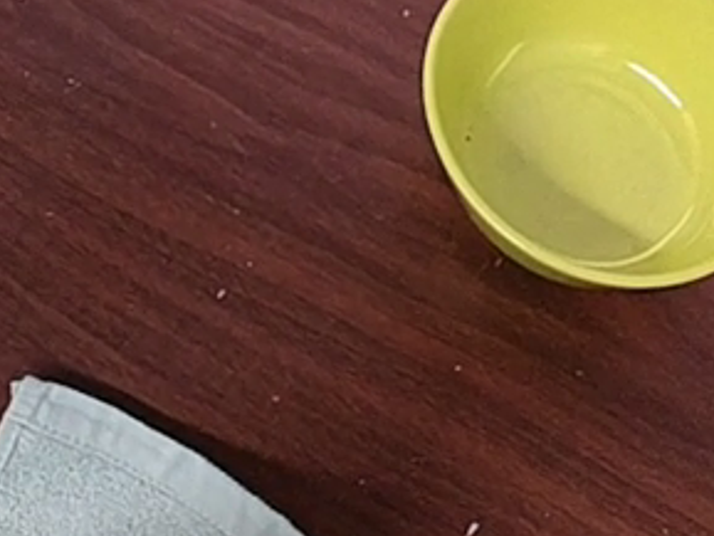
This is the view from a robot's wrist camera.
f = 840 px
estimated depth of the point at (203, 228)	268 mm
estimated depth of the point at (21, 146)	277 mm
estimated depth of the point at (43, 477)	241 mm
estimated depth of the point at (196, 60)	288 mm
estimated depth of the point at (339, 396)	253 mm
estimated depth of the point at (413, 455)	248 mm
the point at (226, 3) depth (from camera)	296 mm
